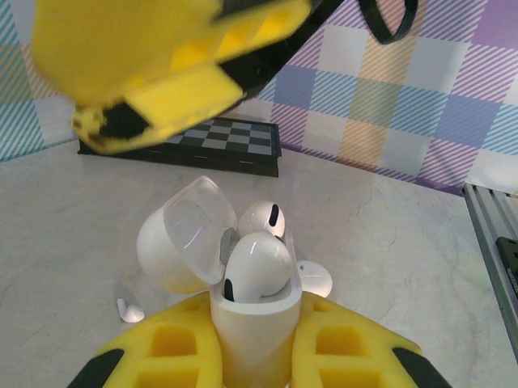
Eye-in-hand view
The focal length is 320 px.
Q1. Estimate the camera's range to the white earbud seen at (257,271). No need to be exact. Write numbers in words.
A1. six centimetres

